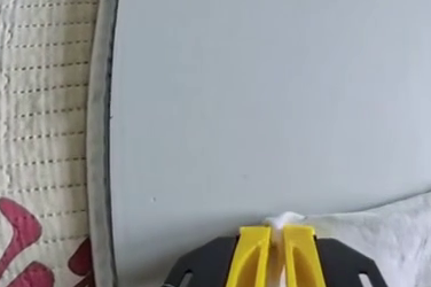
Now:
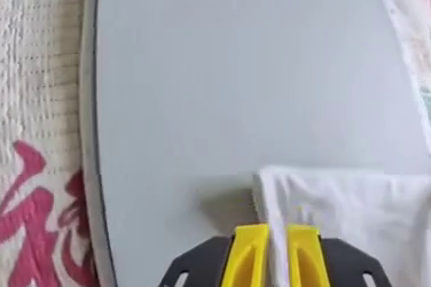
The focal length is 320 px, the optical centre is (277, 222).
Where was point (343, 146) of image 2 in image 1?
[405, 201]
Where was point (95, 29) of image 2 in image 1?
[114, 31]
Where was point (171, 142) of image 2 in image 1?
[210, 210]
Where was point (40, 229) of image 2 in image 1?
out of view
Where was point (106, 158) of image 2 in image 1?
[122, 235]
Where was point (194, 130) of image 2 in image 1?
[240, 191]
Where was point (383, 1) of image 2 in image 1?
out of view
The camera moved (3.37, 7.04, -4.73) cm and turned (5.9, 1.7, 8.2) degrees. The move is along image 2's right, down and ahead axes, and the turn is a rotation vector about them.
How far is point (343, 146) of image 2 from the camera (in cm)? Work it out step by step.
Match in image 1: (405, 201)
Lens distortion: too large to triangulate
Depth ≈ 31.4 cm
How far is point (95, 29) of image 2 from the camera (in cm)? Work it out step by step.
Match in image 1: (114, 31)
Lens distortion: too large to triangulate
Depth ≈ 18.5 cm
